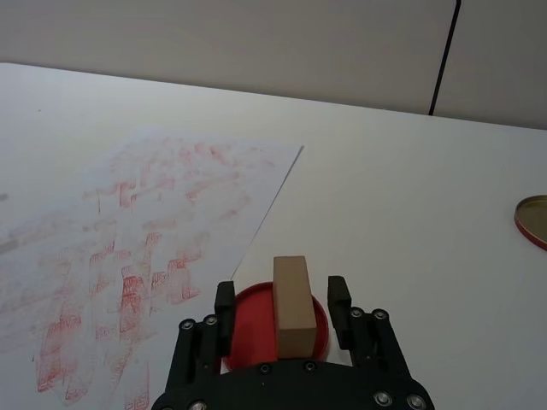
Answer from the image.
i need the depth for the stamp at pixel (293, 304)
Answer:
15.7 cm
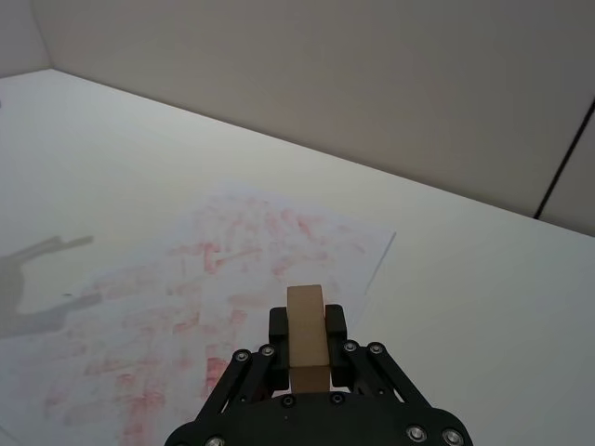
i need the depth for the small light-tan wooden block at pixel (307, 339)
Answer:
15.4 cm
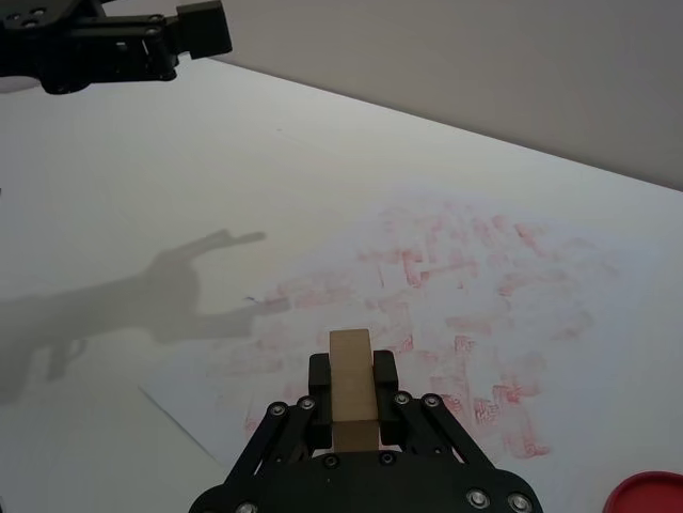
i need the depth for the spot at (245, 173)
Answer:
42.2 cm
